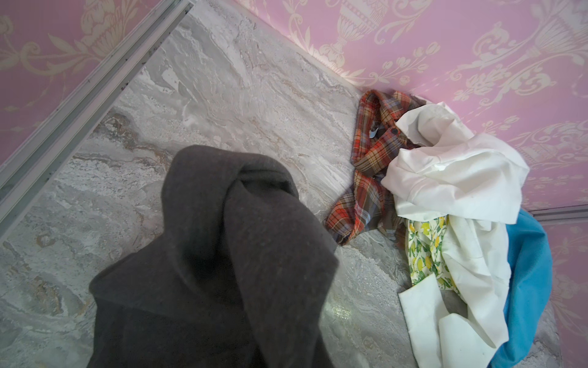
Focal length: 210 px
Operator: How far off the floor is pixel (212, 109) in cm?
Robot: Its height is 0.0 cm.
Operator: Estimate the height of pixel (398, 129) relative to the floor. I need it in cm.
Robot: It's 5.7 cm up.
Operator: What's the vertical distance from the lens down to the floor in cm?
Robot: It's 30.4 cm up.
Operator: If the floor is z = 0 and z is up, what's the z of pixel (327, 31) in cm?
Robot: Its height is 4.6 cm.
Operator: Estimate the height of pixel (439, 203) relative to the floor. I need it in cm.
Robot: It's 13.3 cm up.
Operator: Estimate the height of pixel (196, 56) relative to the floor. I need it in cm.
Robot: It's 0.0 cm up.
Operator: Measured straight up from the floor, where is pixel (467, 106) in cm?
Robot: Its height is 10.1 cm.
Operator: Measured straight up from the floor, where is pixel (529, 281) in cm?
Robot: Its height is 8.5 cm.
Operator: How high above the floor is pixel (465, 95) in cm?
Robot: Its height is 11.5 cm.
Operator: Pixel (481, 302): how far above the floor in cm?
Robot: It's 7.0 cm up.
